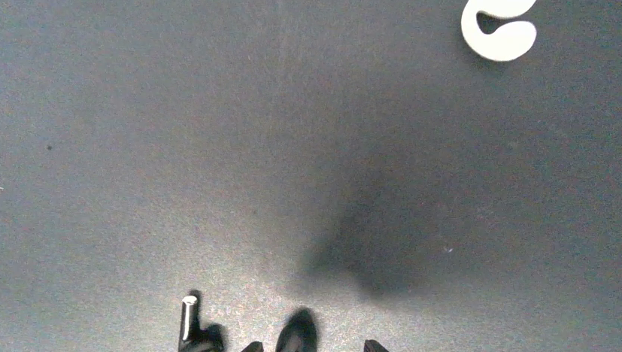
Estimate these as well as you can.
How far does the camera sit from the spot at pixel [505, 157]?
Around 122 millimeters.
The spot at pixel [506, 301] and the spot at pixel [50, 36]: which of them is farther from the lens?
The spot at pixel [50, 36].
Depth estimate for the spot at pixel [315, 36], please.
Around 129 millimeters.
